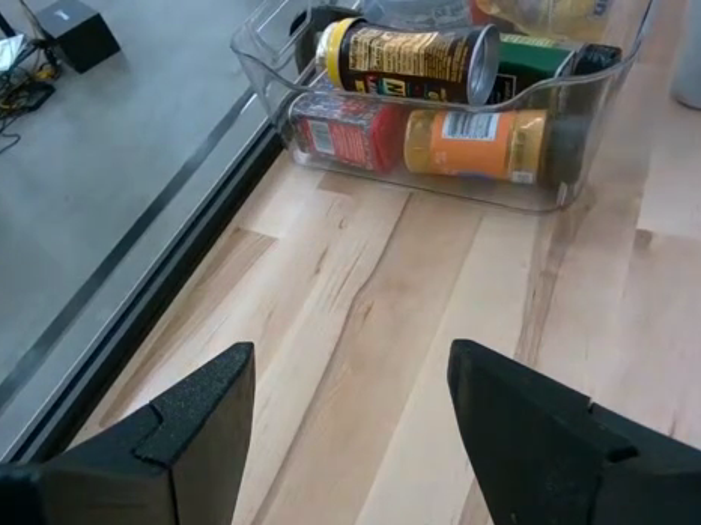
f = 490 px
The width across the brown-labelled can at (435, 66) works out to 0.039 m.
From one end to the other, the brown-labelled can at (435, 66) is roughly 0.123 m.
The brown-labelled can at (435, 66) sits 0.302 m from the camera.
